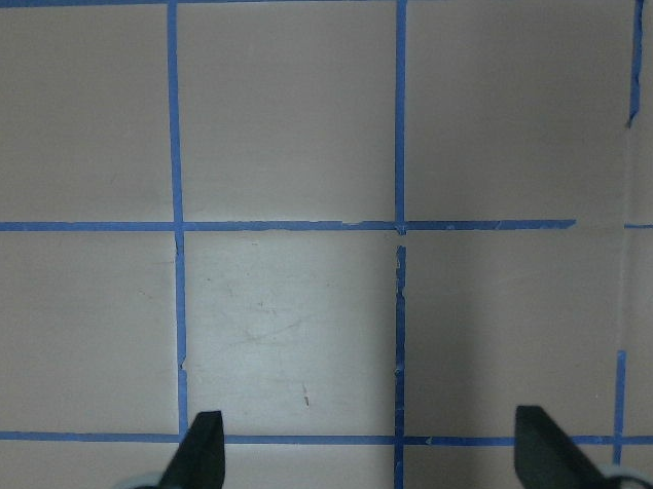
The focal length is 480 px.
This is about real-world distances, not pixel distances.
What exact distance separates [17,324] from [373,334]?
39.6cm

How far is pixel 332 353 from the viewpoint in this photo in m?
0.524

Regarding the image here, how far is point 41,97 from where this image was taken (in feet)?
1.683

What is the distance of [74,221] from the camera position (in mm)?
522

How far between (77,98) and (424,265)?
41.3cm

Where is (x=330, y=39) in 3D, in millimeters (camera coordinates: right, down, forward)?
(4, -214, 500)

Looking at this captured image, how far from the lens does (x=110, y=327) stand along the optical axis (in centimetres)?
52.9

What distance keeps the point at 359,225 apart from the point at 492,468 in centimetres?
30.9

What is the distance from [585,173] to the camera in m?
0.502

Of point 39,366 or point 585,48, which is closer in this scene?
point 585,48

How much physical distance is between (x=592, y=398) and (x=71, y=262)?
591 millimetres

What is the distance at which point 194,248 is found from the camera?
0.520m

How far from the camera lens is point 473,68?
49.8 centimetres

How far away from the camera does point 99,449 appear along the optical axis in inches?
21.22

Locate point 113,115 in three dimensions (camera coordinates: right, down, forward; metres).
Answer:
(-0.228, -0.138, 0.512)

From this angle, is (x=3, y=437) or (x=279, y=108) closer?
(x=279, y=108)

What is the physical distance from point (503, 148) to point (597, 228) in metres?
0.133

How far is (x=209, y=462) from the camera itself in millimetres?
129

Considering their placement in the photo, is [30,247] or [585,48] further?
[30,247]

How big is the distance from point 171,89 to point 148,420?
365 mm

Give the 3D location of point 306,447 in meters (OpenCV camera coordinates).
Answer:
(-0.022, 0.227, 0.532)
